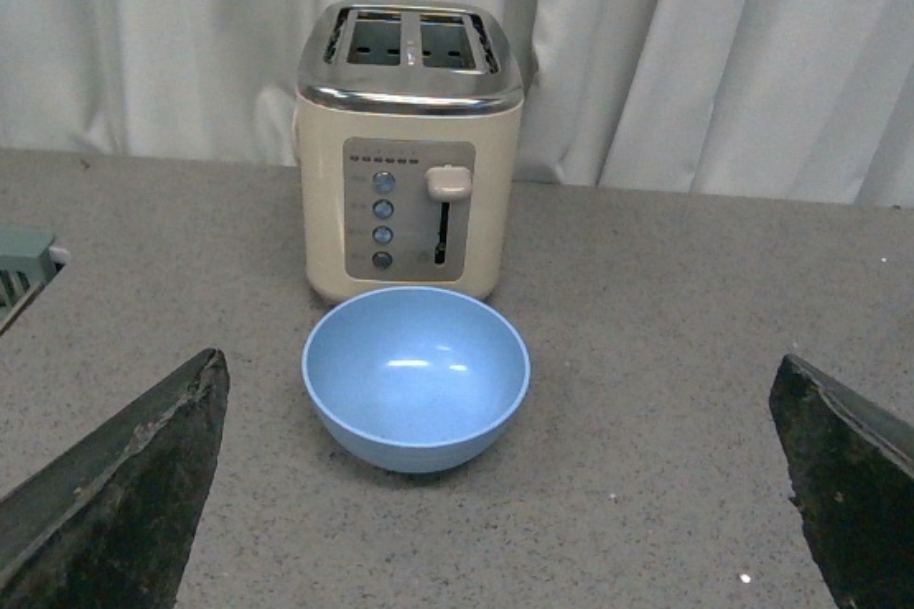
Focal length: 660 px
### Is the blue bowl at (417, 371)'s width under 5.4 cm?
No

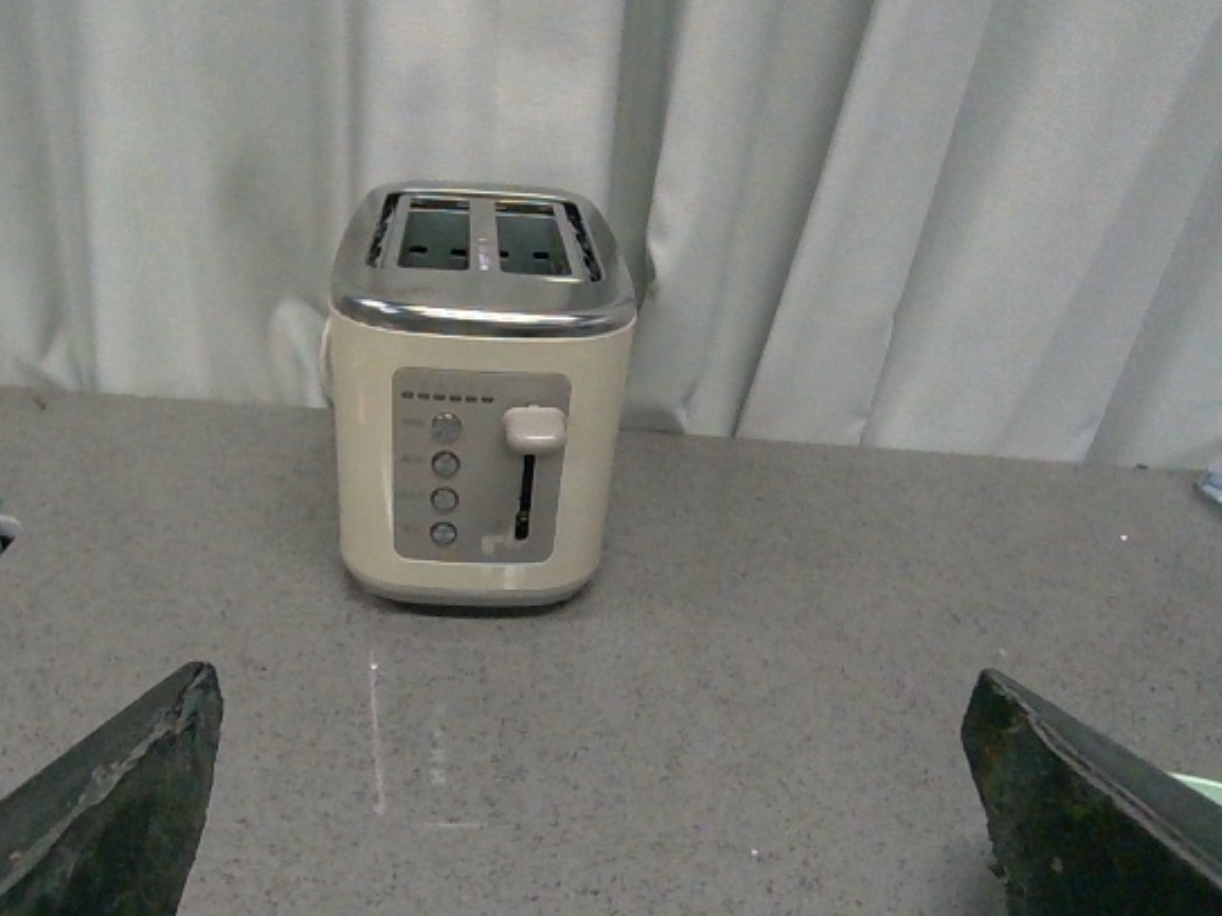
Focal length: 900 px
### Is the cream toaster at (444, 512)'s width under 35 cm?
Yes

